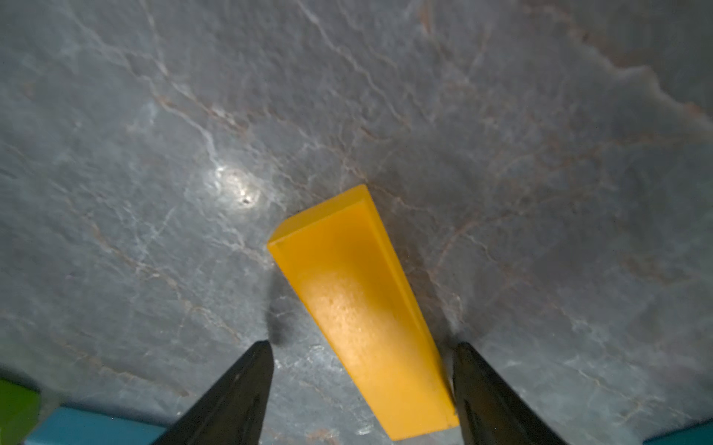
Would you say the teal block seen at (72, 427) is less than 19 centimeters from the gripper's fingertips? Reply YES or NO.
YES
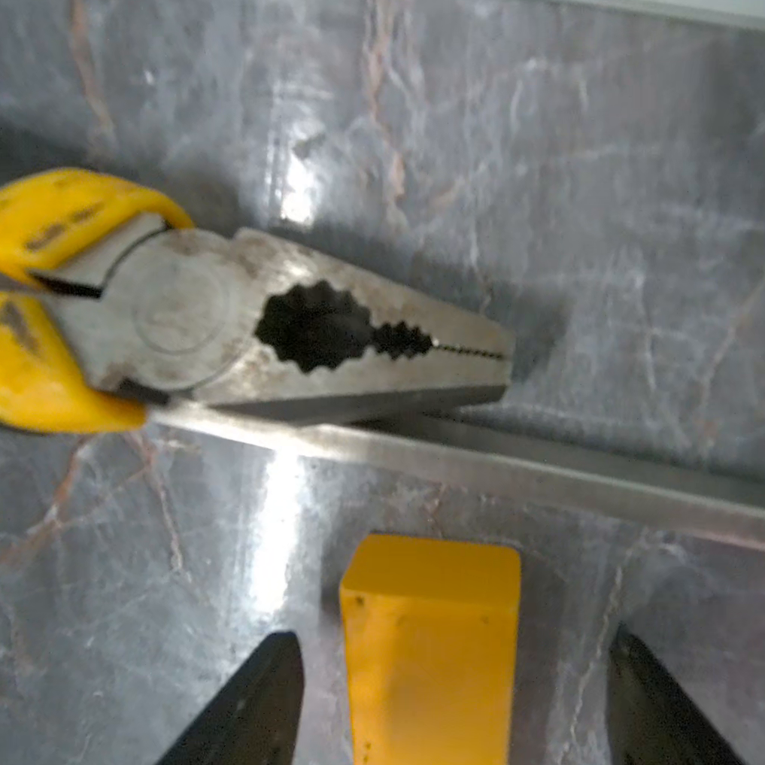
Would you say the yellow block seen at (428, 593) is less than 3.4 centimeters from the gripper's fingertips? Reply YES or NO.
YES
